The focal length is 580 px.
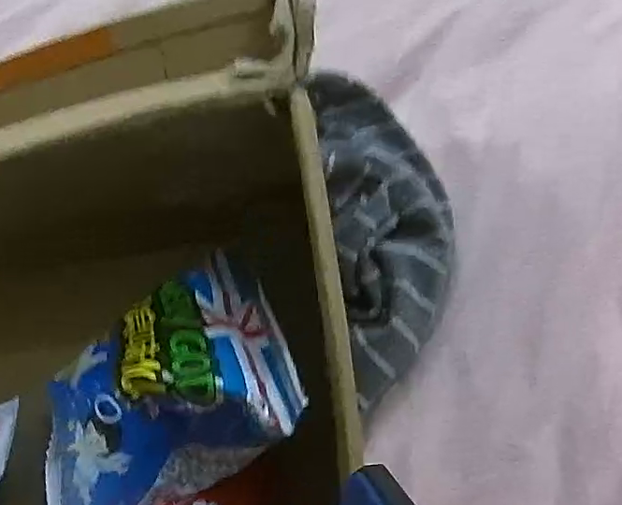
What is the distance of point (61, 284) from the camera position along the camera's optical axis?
0.250 meters

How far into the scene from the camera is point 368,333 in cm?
23.4

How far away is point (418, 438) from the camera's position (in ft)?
0.768

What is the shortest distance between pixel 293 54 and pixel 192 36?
0.176 meters

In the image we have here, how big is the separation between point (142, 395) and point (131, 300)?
0.310 feet

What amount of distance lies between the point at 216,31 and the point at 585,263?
0.763 feet

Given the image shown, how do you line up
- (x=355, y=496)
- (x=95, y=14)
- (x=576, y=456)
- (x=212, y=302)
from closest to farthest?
(x=355, y=496)
(x=212, y=302)
(x=576, y=456)
(x=95, y=14)

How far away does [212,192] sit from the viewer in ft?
0.674

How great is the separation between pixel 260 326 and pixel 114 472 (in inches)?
2.53

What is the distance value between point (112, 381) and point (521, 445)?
16.9 centimetres

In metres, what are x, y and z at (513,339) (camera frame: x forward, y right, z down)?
(0.253, 0.095, 0.037)

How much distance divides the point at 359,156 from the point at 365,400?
4.23 inches

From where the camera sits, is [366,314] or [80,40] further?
[80,40]

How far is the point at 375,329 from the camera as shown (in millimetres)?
234

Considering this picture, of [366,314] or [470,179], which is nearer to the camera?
[366,314]

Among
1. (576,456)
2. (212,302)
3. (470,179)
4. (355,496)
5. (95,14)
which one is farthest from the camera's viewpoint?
(95,14)

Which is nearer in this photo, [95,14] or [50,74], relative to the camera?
[50,74]

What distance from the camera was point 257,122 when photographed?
6.65 inches

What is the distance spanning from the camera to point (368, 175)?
0.256 m

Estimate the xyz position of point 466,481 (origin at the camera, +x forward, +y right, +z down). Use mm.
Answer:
(221, 69, 90)

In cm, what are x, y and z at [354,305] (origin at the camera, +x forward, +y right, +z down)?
(24.2, 1.8, 2.2)

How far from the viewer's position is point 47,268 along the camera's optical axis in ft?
0.822

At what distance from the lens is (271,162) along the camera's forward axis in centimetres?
19.2
